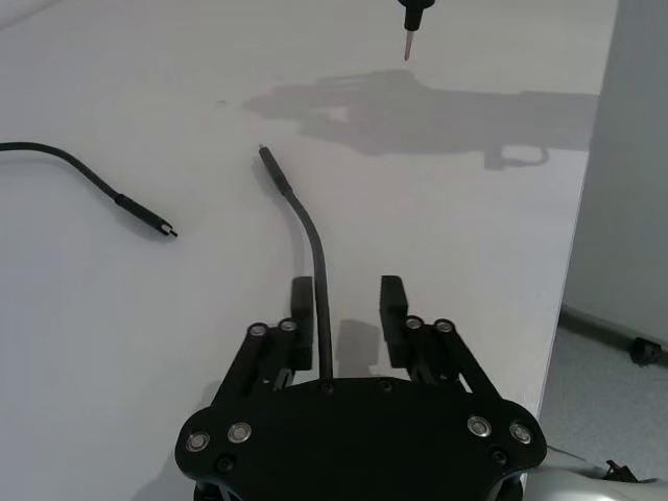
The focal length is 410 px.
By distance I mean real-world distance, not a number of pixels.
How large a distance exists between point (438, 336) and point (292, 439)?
6.8 centimetres

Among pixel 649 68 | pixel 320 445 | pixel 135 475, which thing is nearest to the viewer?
pixel 320 445

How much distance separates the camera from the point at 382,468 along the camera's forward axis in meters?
0.091

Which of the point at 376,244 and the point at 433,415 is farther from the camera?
the point at 376,244

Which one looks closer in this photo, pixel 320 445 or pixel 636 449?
pixel 320 445

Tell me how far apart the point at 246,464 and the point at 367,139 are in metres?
0.218

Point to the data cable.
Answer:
(317, 251)

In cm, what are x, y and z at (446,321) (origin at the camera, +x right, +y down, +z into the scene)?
(4.1, 2.5, 15.0)

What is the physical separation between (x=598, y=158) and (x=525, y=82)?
524 mm

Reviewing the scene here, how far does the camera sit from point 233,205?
0.769 feet

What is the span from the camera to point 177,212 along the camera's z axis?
23.2 centimetres

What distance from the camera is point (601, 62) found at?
326mm

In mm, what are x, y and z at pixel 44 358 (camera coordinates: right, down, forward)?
(-126, 46, 178)

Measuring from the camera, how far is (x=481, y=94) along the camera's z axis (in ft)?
0.979

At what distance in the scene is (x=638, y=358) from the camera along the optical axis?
0.940m

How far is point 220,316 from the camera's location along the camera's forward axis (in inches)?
7.44

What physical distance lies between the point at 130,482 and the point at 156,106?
25.4 cm

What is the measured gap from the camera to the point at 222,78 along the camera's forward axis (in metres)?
0.326
